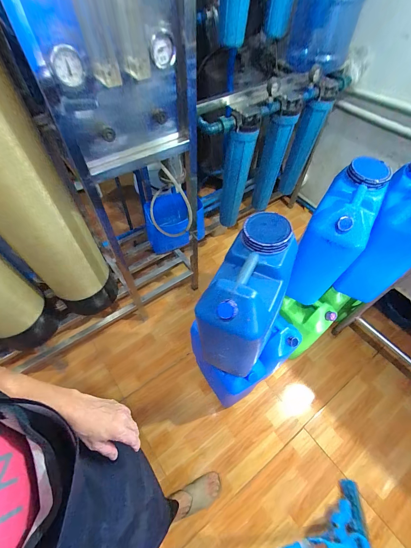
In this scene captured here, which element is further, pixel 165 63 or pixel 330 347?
pixel 330 347

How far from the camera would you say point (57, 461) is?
0.723 ft

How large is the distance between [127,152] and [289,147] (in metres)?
1.138

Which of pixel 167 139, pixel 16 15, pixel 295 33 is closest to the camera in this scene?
pixel 16 15

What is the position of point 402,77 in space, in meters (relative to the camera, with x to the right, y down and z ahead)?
(1.033, -1.012, 1.404)

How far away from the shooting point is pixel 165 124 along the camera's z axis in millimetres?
795

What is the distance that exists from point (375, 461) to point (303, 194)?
6.065 feet

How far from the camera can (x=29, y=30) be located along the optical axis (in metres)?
0.518

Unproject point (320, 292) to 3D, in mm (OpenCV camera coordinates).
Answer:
(427, 78, 906)

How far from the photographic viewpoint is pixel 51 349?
116.7 centimetres

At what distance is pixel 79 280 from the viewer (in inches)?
43.02

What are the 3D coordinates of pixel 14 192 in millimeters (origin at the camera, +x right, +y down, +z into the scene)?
(-530, -217, 712)

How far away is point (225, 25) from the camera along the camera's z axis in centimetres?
130.6

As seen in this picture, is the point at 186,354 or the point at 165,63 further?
the point at 186,354

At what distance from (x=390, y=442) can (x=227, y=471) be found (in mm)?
787

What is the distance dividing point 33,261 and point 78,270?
155mm

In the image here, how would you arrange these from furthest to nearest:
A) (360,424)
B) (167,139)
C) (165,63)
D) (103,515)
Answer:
(360,424), (167,139), (165,63), (103,515)

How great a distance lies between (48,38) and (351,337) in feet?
5.458

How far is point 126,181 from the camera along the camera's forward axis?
2178 millimetres

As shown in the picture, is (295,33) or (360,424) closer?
(360,424)

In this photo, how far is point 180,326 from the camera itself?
1.413 m

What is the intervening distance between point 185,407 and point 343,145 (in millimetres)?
1876

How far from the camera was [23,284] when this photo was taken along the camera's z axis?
1012 millimetres
